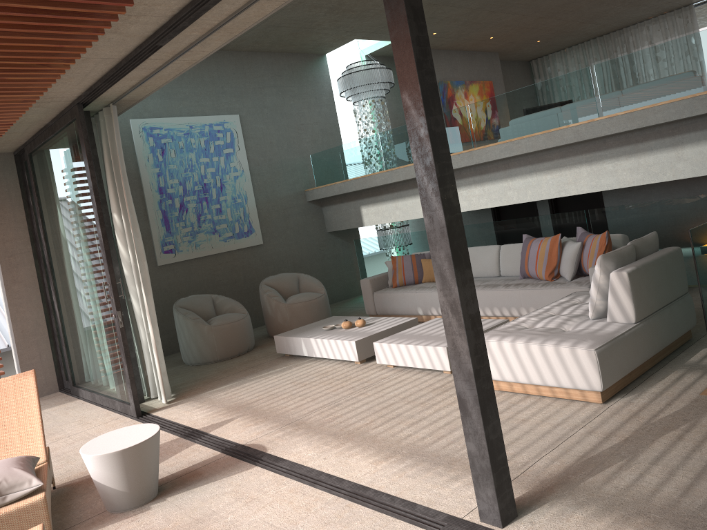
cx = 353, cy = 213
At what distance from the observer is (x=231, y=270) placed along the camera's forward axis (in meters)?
9.14

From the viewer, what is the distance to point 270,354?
720 centimetres

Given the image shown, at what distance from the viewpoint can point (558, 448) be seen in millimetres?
3375

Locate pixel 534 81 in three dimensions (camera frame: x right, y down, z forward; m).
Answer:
(4.51, -3.29, 15.18)

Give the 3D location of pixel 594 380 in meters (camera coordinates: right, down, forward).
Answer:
(1.51, 1.04, 3.82)

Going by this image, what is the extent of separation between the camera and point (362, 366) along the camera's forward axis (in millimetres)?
5900

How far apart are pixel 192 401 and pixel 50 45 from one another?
11.7 ft

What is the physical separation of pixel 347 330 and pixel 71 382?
3.28 metres

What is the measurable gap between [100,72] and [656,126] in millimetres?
5242

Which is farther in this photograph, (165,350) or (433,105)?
(165,350)

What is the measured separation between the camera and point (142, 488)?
3678 millimetres

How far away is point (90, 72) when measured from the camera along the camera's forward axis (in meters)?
4.80

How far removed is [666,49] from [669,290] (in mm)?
2632

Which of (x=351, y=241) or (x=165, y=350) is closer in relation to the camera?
(x=165, y=350)

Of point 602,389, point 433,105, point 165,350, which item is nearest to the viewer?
point 433,105

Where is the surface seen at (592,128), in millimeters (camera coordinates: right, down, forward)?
(2490, -886, 6351)

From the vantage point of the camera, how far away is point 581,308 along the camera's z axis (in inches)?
190

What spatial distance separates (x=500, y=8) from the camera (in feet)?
32.9

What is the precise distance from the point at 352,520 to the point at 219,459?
150 centimetres

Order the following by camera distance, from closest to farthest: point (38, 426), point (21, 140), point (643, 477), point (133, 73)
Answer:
point (643, 477), point (38, 426), point (133, 73), point (21, 140)

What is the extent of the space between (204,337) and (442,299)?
514cm

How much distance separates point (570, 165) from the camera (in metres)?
6.91

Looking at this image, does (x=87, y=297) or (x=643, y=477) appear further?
(x=87, y=297)
